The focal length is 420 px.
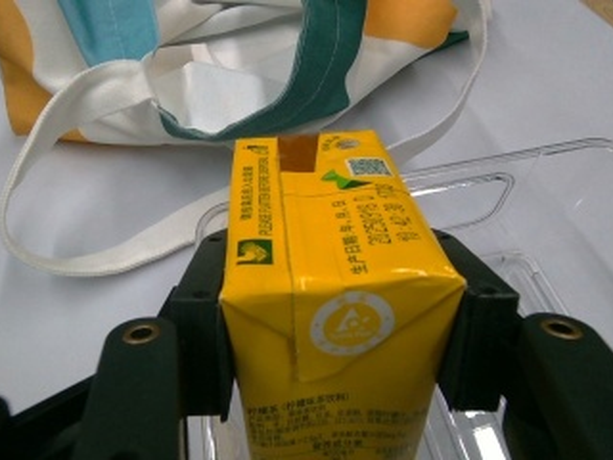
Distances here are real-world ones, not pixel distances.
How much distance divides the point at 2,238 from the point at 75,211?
57mm

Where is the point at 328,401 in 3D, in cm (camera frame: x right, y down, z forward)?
(0.4, 3.2, 7.8)

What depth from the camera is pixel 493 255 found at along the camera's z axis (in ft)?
0.736

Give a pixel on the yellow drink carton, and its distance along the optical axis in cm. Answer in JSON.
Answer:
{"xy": [336, 288], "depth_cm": 6.5}

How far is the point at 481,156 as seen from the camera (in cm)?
26.8

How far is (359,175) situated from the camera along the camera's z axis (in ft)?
0.291

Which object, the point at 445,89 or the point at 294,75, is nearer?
the point at 294,75

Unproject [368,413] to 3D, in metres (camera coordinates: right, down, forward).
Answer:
(0.012, 0.036, 0.082)

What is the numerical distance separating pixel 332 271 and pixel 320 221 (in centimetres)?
1.2

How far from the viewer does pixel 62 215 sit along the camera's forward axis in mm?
239

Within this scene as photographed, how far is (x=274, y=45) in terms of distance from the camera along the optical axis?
33.2 cm

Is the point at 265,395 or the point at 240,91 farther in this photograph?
the point at 240,91

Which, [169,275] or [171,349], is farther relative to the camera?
[169,275]

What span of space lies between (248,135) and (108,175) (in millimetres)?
109

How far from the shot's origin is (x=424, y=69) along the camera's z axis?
0.320 m

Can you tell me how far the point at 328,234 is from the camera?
0.073 meters

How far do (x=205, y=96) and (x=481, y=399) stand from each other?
0.699ft

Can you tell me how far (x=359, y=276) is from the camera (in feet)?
0.216
